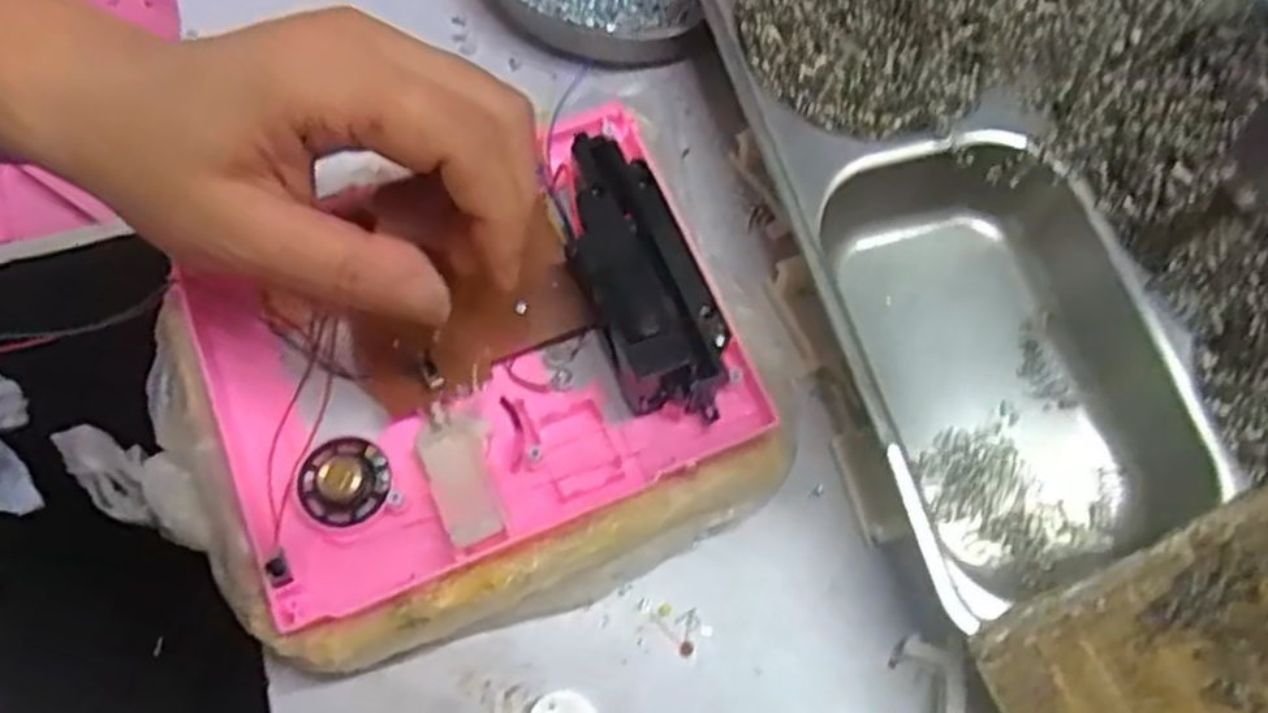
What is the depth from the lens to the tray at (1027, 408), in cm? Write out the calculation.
Opposite edges: (908, 144), (1102, 565)
True span across the view ≈ 16.3 cm
Apparent span = √((1102 − 908)² + (565 − 144)²) = 464 px
Focal length ≈ 920 px
Distance from the camera = focal length × true span ÷ apparent span = 920 × 16.3 ÷ 464 = 32.3 cm
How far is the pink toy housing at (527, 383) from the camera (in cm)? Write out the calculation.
Opposite edges: (222, 455), (703, 268)
True span across the view ≈ 16.5 cm
Apparent span = √((703 − 222)² + (455 − 268)²) = 516 px
Distance from the camera = focal length × true span ÷ apparent span = 920 × 16.5 ÷ 516 = 29.4 cm
